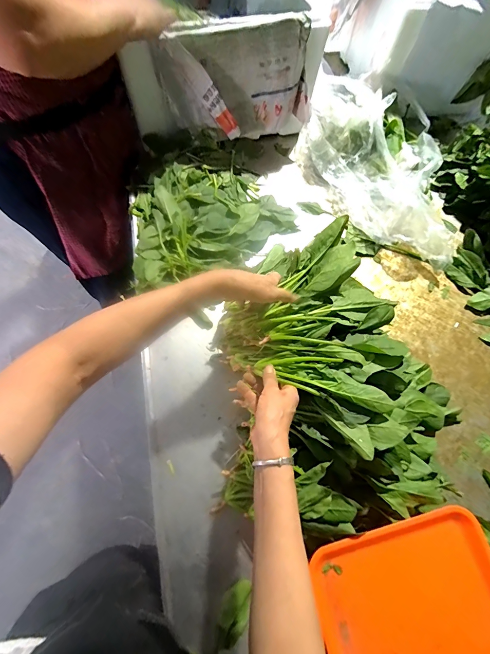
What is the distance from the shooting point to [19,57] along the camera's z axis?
396mm

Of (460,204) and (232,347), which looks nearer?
(232,347)

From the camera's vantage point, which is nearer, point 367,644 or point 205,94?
point 367,644

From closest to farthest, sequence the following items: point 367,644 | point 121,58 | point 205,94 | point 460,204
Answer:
point 367,644, point 121,58, point 205,94, point 460,204

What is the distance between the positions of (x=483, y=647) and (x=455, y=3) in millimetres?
1145

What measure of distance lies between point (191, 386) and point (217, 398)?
0.179 feet

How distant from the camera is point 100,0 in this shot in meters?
0.480

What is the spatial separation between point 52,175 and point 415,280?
0.800m

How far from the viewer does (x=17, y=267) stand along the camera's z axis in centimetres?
166.0

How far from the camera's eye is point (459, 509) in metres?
0.413

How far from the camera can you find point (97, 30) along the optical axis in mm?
457

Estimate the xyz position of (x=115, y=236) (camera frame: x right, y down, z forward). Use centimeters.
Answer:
(-33.6, -23.3, 80.7)

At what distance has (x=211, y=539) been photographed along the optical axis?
1.609ft

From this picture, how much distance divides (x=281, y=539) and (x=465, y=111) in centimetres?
124.7

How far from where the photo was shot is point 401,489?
0.468 m

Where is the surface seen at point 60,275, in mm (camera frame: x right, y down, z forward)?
(-923, -259, 1563)

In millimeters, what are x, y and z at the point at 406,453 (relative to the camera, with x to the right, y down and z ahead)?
(257, 201, 496)

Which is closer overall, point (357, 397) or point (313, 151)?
point (357, 397)

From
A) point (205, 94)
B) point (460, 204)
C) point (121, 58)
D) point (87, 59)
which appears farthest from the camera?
point (460, 204)

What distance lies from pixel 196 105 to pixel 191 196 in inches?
8.59

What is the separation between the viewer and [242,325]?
1.732ft

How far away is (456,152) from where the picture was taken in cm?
79.2

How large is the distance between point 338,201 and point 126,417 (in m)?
1.156
